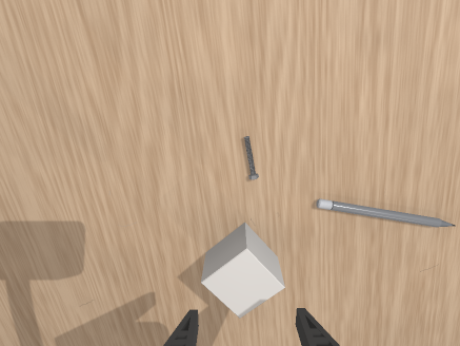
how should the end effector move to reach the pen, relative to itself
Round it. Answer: That's 10 centimeters right, 4 centimeters up and 6 centimeters forward.
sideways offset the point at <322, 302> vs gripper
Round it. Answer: From here, 7 centimeters right.
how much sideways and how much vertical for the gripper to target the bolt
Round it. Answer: 1 centimeter right and 8 centimeters up.
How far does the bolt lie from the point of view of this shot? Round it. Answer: It's 21 centimeters away.
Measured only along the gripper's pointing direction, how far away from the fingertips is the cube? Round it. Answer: Roughly 3 centimeters.
